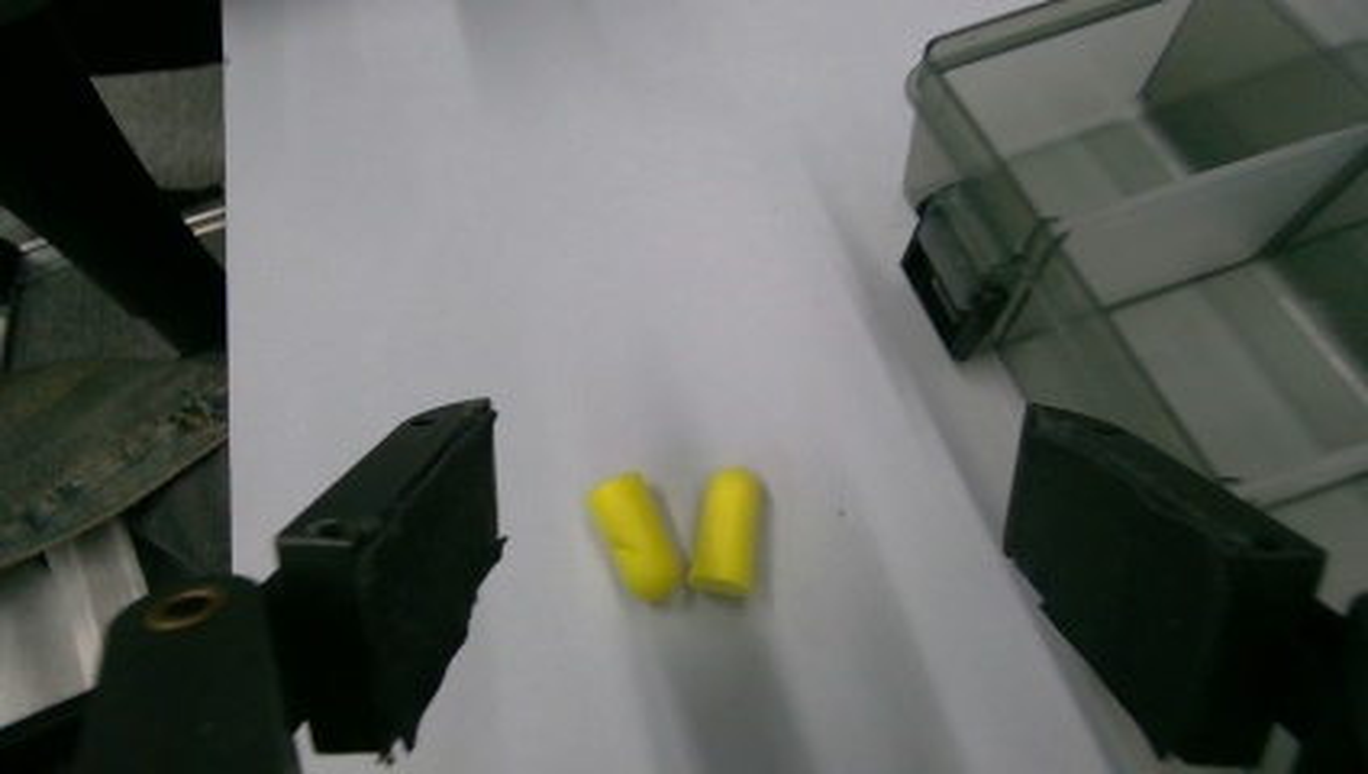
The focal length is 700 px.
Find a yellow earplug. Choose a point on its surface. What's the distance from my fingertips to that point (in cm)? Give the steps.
Where the fingertips would meet: pixel (738, 427), depth ≈ 11.2 cm
Yellow earplug: pixel (621, 498), depth ≈ 14.0 cm
Forward = object depth - fingertip depth = 14.0 - 11.2 = 2.8 cm
Right of the fingertips ≈ -2.1 cm
Down from the fingertips ≈ 1.6 cm
Distance = √(forward² + right² + down²) = √(2.8² + (-2.1)² + 1.6²) = 3.8 cm
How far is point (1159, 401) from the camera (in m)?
0.10
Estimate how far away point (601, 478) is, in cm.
15.5
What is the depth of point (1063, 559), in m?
0.08
